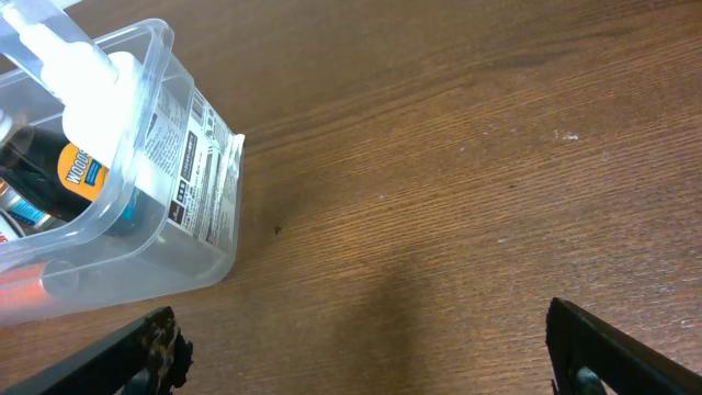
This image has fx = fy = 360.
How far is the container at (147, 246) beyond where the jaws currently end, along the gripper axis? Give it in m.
0.064
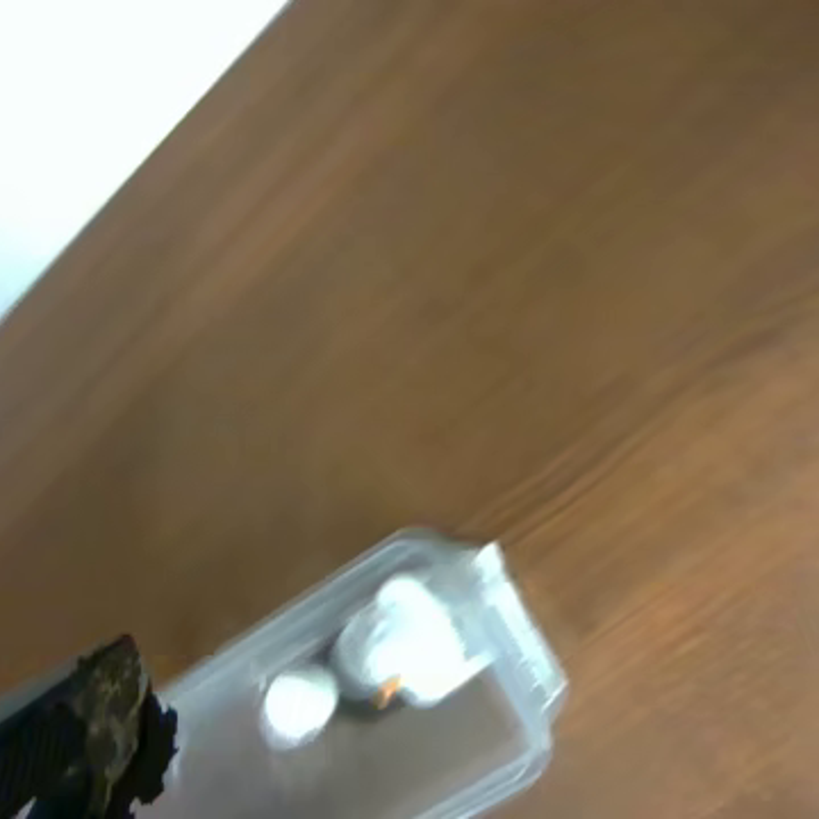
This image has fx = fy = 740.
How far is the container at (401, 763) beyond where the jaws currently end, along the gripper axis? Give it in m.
0.253
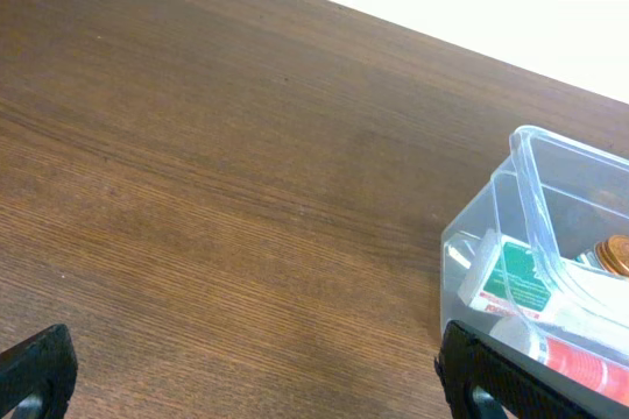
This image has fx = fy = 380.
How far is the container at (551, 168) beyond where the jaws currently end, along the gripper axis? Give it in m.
0.163
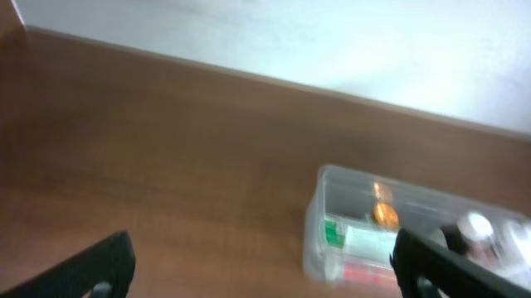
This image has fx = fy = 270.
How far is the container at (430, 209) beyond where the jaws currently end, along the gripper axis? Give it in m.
0.242
